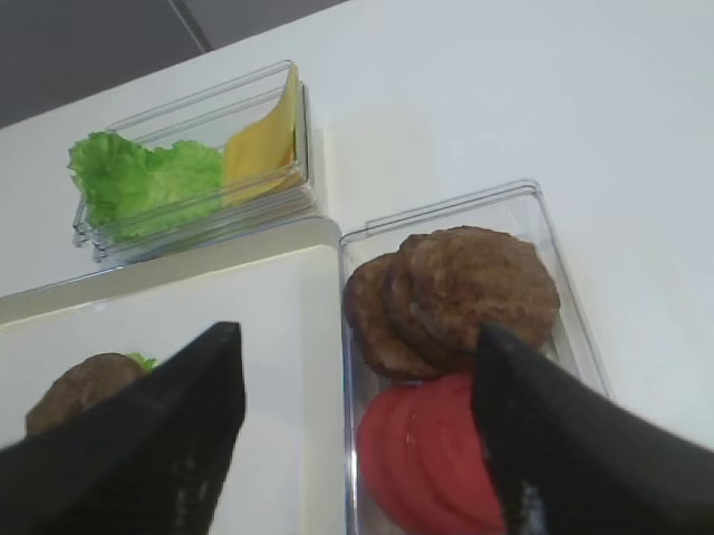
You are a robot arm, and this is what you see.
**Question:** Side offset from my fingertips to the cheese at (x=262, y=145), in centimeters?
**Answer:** left 8.1 cm

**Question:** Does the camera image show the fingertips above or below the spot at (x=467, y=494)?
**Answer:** above

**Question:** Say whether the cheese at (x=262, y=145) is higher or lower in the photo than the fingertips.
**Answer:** higher

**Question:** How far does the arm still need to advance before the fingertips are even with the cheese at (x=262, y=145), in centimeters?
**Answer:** roughly 36.4 cm

